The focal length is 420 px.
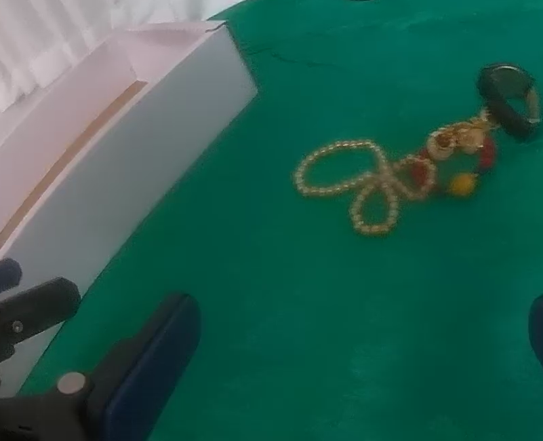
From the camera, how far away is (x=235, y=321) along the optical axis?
0.304 m

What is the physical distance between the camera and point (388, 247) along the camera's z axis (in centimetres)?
28.5

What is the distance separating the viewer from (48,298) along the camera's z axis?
163mm

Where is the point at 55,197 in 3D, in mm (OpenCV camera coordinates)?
(-201, -15, 348)

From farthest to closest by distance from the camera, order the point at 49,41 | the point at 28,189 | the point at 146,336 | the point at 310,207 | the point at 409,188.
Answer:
the point at 49,41 > the point at 28,189 > the point at 310,207 > the point at 409,188 > the point at 146,336

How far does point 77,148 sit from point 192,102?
0.974 ft

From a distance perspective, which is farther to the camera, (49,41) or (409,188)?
(49,41)

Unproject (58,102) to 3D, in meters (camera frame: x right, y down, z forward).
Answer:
(-0.350, -0.171, 0.587)

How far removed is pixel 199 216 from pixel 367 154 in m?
0.166

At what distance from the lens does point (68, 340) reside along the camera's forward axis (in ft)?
1.220

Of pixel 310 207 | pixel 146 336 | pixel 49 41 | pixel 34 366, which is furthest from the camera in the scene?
pixel 49 41

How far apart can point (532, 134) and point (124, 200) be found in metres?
0.380

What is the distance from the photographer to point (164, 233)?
0.399 metres

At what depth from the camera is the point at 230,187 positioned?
1.304 feet

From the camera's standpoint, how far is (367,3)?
1.700 feet

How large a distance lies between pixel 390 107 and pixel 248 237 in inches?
7.03

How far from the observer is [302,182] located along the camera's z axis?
0.358m

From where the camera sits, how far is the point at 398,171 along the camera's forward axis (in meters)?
0.319

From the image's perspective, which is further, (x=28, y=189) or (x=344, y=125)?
(x=28, y=189)

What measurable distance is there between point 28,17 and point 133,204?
0.829m

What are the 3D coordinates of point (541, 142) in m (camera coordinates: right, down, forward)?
(0.210, -0.059, 0.273)

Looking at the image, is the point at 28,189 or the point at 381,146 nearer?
the point at 381,146

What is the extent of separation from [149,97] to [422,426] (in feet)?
1.176
